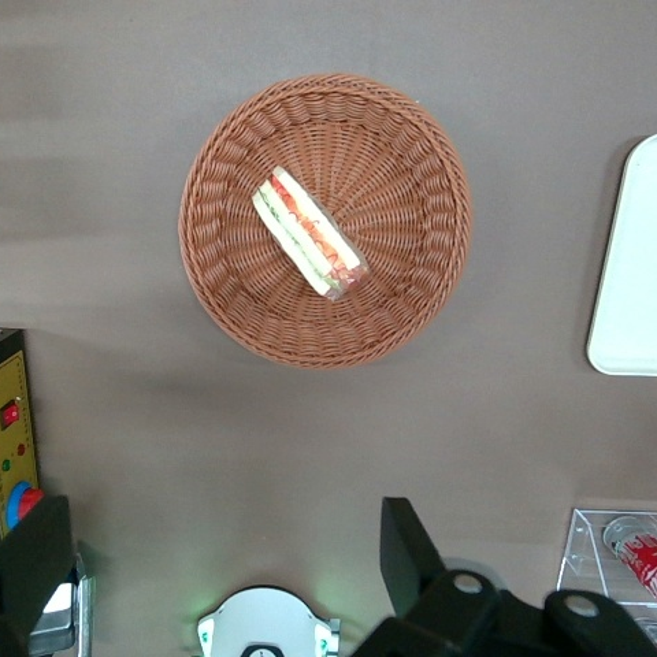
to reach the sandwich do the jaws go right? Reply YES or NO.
YES

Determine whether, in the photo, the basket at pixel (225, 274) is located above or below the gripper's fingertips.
The basket at pixel (225, 274) appears above the gripper's fingertips in the photo.

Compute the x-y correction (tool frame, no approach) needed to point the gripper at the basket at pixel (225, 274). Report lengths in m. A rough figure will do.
Shift 0.03 meters left and 0.05 meters up.

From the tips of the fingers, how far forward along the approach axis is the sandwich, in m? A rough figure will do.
Still 0.35 meters.

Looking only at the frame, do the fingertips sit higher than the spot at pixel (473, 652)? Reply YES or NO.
YES.

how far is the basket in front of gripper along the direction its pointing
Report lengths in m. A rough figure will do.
Estimated 0.44 meters.

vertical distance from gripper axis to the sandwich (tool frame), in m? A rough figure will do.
It's 0.09 meters up.

